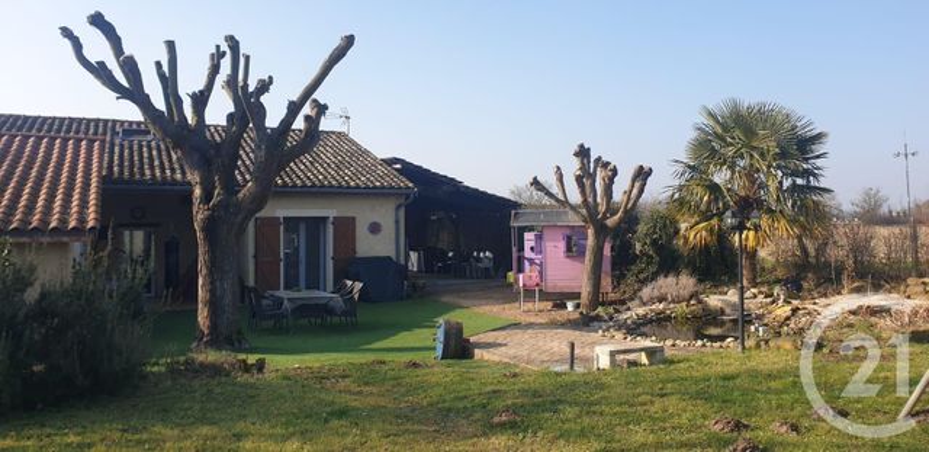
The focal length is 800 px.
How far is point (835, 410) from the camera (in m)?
6.066
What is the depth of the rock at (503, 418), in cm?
611.7
